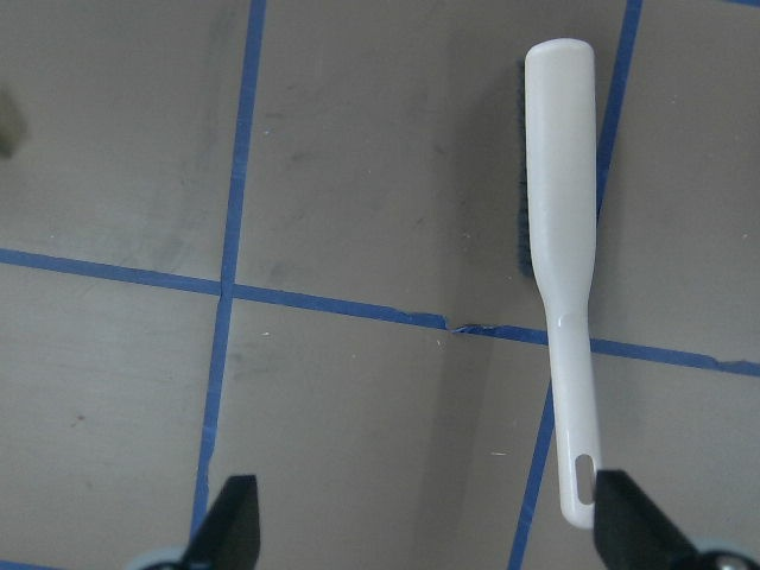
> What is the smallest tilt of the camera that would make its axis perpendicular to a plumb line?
roughly 80 deg
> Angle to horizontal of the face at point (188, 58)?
roughly 0 deg
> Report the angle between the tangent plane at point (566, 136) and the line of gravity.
roughly 84 deg
